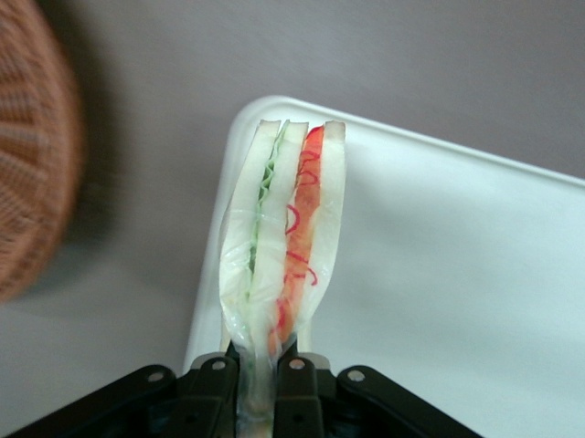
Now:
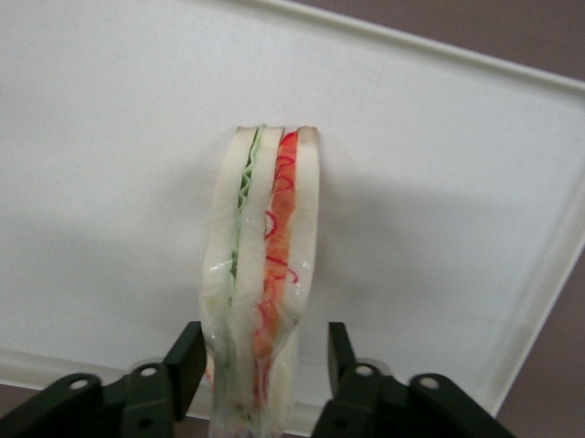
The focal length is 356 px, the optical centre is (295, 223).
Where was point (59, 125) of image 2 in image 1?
hidden
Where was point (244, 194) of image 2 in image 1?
moved
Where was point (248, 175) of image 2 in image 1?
moved
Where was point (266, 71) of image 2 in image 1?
[471, 200]
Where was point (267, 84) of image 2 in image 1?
[470, 209]
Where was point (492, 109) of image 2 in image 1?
out of view
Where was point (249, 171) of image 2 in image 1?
moved
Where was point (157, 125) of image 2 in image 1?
[378, 233]
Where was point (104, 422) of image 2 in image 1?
on the gripper
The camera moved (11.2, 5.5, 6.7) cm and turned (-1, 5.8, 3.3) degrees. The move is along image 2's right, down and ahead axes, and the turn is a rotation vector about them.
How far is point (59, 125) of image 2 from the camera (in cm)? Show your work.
Same point in image 1: hidden, so can't triangulate
Depth ≈ 19.7 cm
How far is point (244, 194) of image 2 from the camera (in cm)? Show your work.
Same point in image 1: it moved, so can't triangulate
Depth ≈ 16.5 cm
